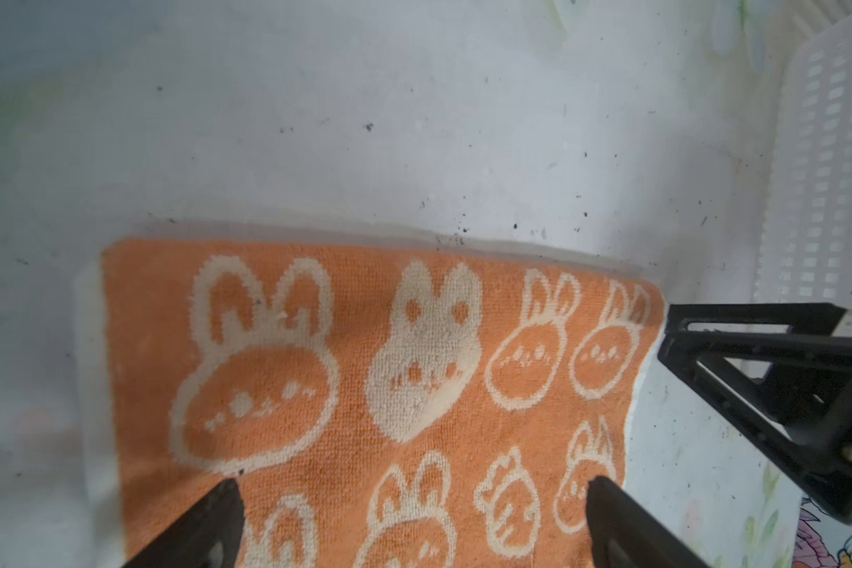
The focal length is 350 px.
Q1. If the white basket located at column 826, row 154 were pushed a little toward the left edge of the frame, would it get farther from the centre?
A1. no

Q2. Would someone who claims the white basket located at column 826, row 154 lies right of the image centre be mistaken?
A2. no

